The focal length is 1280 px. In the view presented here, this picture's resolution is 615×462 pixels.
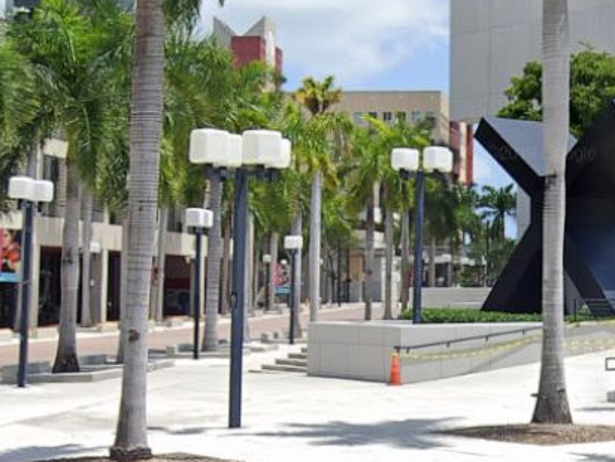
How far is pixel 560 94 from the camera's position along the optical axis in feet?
60.7

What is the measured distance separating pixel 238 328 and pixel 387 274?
39.6 m

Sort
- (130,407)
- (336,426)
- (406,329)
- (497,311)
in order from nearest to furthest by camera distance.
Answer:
(130,407), (336,426), (406,329), (497,311)

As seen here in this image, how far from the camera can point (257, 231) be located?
235 ft

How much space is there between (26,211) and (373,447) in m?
14.0

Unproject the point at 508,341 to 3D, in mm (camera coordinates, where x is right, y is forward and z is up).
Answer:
(4914, 31282, -2711)

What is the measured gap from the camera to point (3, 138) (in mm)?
26590

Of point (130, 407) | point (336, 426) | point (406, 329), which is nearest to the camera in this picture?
point (130, 407)

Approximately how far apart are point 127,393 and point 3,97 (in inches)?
368

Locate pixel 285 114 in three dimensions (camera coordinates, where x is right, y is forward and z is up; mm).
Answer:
(-845, 51549, 4662)

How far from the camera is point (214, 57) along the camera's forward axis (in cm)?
3608

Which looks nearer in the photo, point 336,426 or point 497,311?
point 336,426

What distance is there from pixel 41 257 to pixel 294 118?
899 inches

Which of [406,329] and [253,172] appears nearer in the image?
[253,172]

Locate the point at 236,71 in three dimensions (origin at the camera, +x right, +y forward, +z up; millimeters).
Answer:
(-2189, 40281, 4986)

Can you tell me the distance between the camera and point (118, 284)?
264ft

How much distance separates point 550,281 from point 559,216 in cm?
95

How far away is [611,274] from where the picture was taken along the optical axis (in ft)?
122

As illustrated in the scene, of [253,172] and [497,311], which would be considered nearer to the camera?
[253,172]

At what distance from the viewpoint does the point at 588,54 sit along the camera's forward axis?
179ft

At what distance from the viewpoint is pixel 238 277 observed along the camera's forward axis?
20.1m

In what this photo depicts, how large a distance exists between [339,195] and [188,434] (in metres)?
45.9

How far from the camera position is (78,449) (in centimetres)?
1766
